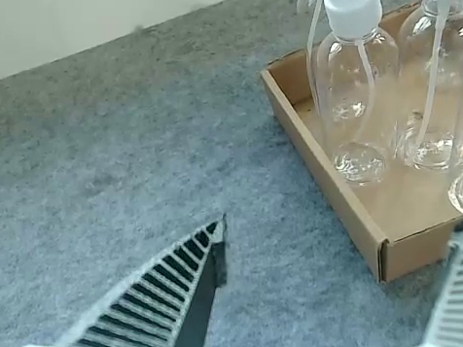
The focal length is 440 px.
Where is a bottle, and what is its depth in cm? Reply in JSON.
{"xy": [358, 55], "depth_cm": 19.4}
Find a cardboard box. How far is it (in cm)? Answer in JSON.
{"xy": [399, 221], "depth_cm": 24.2}
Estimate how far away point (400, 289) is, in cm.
21.9
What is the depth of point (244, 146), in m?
0.31
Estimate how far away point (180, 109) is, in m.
0.35
